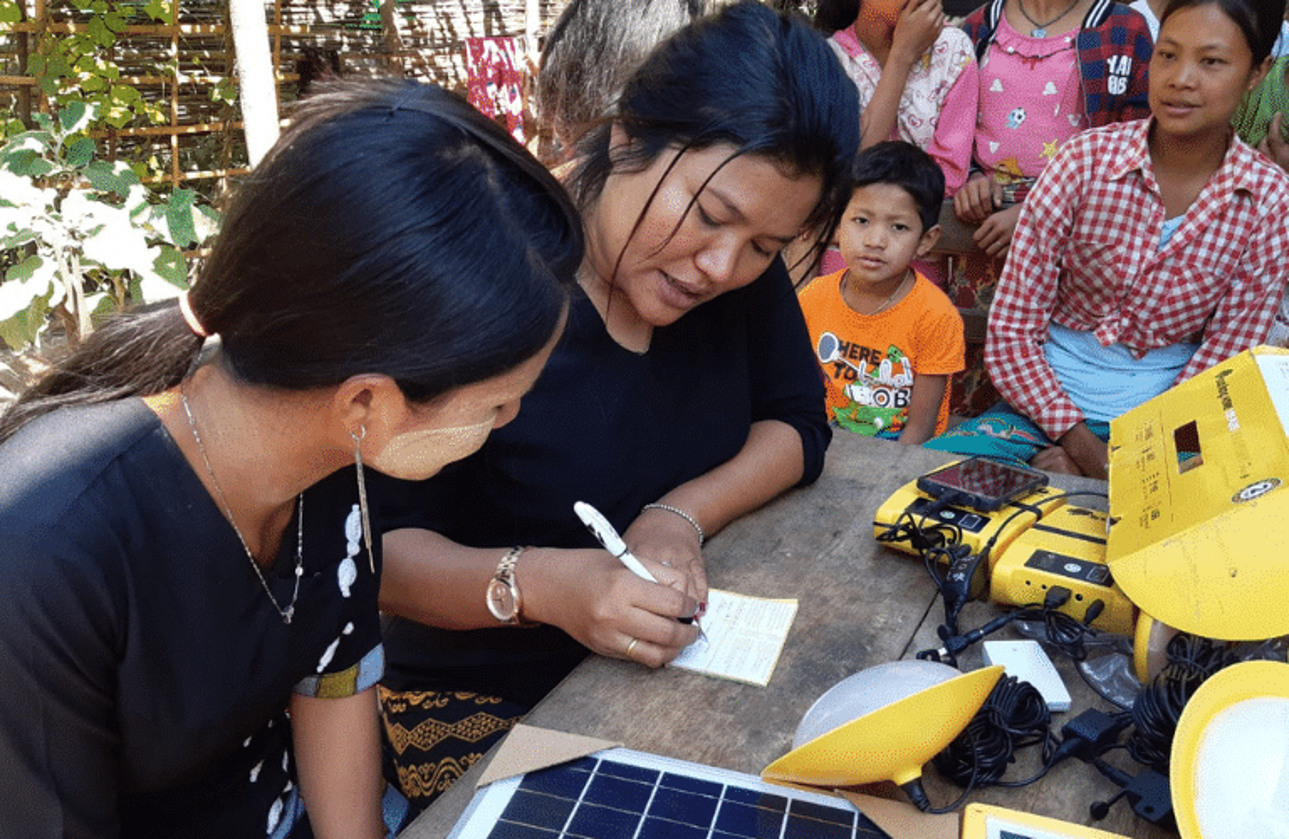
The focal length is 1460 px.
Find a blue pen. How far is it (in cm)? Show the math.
Pixel: (618, 547)
Edge pixels: (576, 504), (705, 638)
Size in pixels = sqrt((705 - 576)**2 + (638 - 504)**2) = 186 px
Real size ~ 14.6 cm
Distance = focal length * real size / size in pixels = 1460 * 14.6 / 186 = 114.6 cm
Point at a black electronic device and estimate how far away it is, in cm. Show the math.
Pixel: (981, 484)
Edge pixels: (918, 484), (1046, 482)
Size in pixels = sqrt((1046 - 918)**2 + (484 - 482)**2) = 128 px
Real size ~ 11.5 cm
Distance = focal length * real size / size in pixels = 1460 * 11.5 / 128 = 131.2 cm
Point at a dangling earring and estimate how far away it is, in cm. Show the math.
Pixel: (363, 492)
Edge pixels: (358, 427), (373, 573)
Size in pixels = sqrt((373 - 358)**2 + (573 - 427)**2) = 147 px
Real size ~ 10.5 cm
Distance = focal length * real size / size in pixels = 1460 * 10.5 / 147 = 104.3 cm
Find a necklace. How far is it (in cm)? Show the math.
Pixel: (239, 531)
Edge pixels: (180, 391), (294, 614)
Size in pixels = sqrt((294 - 180)**2 + (614 - 391)**2) = 250 px
Real size ~ 18.9 cm
Distance = focal length * real size / size in pixels = 1460 * 18.9 / 250 = 110.4 cm
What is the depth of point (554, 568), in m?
1.17
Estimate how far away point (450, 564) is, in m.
1.20
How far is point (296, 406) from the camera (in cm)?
100.2
